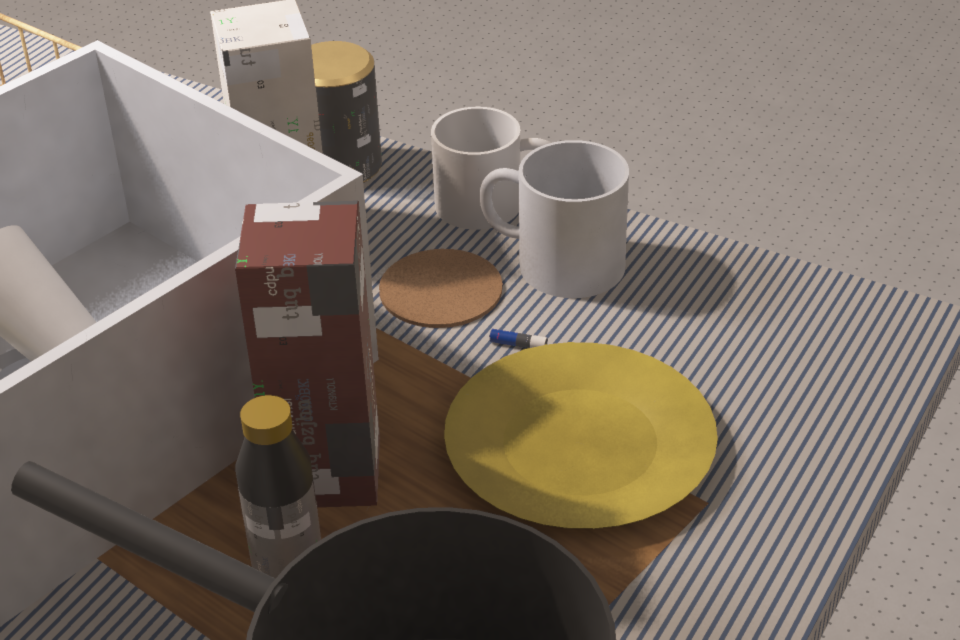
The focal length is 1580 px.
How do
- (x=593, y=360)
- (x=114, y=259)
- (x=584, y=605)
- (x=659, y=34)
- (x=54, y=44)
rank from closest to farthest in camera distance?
(x=584, y=605) < (x=593, y=360) < (x=114, y=259) < (x=54, y=44) < (x=659, y=34)

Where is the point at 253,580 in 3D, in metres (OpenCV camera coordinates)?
(-0.127, 0.146, 0.887)

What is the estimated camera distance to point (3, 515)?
0.978 m

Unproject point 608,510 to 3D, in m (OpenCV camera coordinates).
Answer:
(0.086, 0.128, 1.066)

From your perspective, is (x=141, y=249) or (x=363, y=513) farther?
(x=141, y=249)

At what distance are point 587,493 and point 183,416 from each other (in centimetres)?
28.0

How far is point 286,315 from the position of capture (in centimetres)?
98.4

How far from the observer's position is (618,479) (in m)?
1.100

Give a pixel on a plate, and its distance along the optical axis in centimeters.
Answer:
(580, 435), 113.5 centimeters

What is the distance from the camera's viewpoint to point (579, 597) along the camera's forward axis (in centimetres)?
90.3

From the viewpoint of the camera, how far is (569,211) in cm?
121.4

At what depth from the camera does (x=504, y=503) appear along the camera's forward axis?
1.070m

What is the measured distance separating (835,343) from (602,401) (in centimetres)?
19.4

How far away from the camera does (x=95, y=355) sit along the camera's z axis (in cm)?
98.1

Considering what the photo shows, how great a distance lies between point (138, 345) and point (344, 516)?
0.188m

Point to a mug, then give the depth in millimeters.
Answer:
(473, 169), 1305 millimeters

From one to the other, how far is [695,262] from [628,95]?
6.523 feet

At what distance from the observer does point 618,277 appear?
127.8 cm
